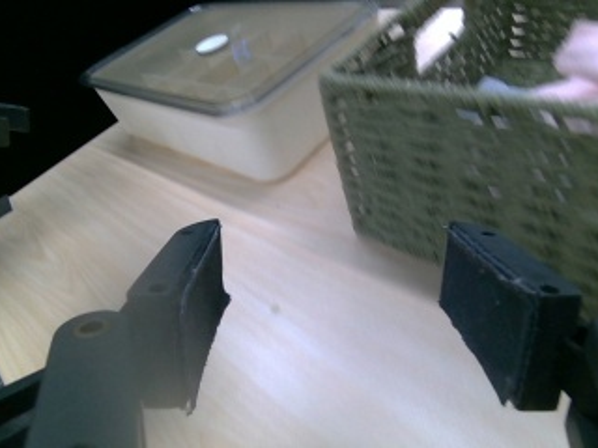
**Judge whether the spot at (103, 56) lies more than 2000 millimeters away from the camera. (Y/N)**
N

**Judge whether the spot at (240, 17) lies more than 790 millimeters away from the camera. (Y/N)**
N

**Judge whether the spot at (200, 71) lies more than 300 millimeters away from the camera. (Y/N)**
Y

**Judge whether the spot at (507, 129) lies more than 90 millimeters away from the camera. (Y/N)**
Y

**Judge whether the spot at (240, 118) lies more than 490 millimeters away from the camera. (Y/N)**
N

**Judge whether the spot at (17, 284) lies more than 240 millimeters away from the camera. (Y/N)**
Y

